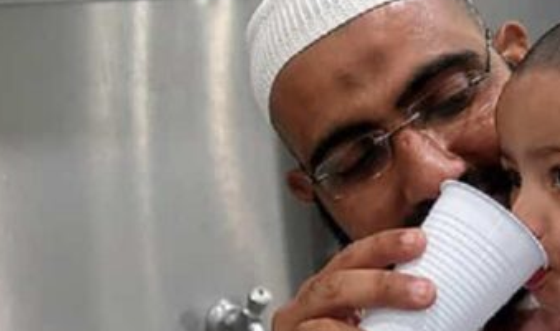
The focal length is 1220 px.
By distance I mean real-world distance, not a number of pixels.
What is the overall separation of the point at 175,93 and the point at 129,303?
0.26 m

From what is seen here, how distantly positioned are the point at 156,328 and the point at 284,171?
0.26m

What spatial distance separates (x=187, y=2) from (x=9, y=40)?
23cm

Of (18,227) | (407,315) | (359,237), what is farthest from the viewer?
(18,227)

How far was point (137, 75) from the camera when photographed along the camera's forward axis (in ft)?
4.90

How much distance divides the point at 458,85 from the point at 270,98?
7.5 inches

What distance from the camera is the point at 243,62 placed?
156 centimetres

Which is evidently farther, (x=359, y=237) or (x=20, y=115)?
(x=20, y=115)

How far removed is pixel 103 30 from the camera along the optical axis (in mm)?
1471

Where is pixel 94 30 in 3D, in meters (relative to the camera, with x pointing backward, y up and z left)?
(-1.47, 0.16, 0.22)

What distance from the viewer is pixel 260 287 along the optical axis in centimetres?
155

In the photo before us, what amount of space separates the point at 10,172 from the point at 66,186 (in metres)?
0.07

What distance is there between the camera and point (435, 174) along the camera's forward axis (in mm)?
981

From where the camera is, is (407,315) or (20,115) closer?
(407,315)

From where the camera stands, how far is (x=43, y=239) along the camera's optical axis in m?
1.43

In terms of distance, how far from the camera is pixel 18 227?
141 cm

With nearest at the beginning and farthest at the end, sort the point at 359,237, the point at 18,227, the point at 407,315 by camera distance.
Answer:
the point at 407,315 → the point at 359,237 → the point at 18,227

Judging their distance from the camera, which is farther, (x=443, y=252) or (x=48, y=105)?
(x=48, y=105)

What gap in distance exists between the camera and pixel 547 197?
2.62 ft

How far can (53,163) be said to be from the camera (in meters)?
1.44

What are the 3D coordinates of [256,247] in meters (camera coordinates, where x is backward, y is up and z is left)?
(-1.56, -0.10, 0.03)

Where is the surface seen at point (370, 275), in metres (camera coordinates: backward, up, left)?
(-0.75, -0.07, -0.06)

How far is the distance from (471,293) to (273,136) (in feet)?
2.83
